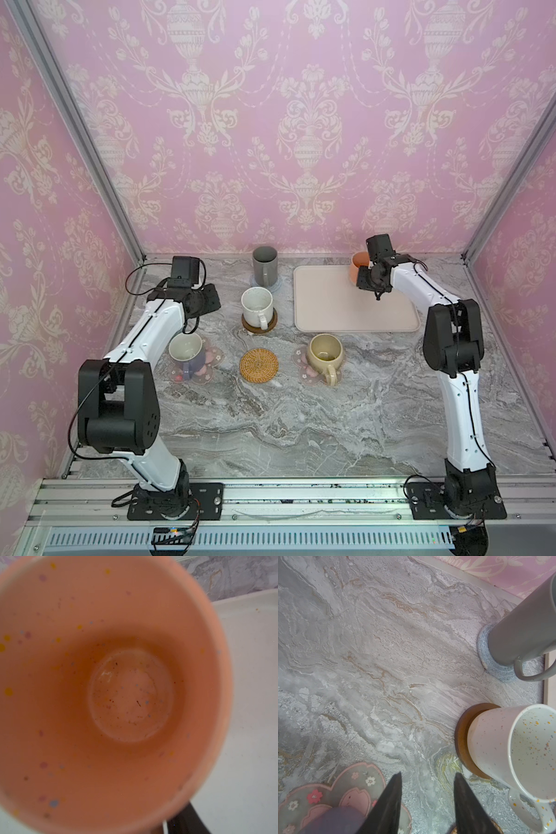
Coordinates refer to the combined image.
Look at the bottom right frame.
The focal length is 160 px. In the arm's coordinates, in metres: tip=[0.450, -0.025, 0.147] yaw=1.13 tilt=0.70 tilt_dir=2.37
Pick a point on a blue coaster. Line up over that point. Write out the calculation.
Blue coaster: at (484, 652)
Spot straight below the gripper: (401, 749)
Gap right in the picture ≈ 0.141 m
Gap up in the picture ≈ 0.148 m
Picture right, in the arm's axes = (cos(yaw), sin(yaw)) = (cos(1.13), sin(1.13)) = (0.427, 0.904)
Picture up, in the arm's axes = (-sin(yaw), cos(yaw)) = (-0.904, 0.427)
Move = gap right * picture right + gap up * picture up = 0.141 * (0.427, 0.904) + 0.148 * (-0.904, 0.427) = (-0.074, 0.191) m
Goal = tip + move = (0.450, -0.025) + (-0.074, 0.191) = (0.376, 0.166) m
Distance to move = sqrt((-0.074)^2 + 0.191^2) = 0.205 m
Lined up to begin with (within 0.02 m)? 0.205 >= 0.02, so no
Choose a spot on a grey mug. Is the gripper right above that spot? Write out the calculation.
Grey mug: at (544, 623)
Spot straight below the gripper: (401, 749)
Gap right in the picture ≈ 0.154 m
Gap up in the picture ≈ 0.141 m
Picture right, in the arm's axes = (cos(yaw), sin(yaw)) = (cos(1.13), sin(1.13)) = (0.427, 0.904)
Picture up, in the arm's axes = (-sin(yaw), cos(yaw)) = (-0.904, 0.427)
Move = gap right * picture right + gap up * picture up = 0.154 * (0.427, 0.904) + 0.141 * (-0.904, 0.427) = (-0.062, 0.199) m
Goal = tip + move = (0.450, -0.025) + (-0.062, 0.199) = (0.388, 0.174) m
Distance to move = sqrt((-0.062)^2 + 0.199^2) = 0.208 m
Lined up (within 0.02 m)? 0.208 >= 0.02, so no
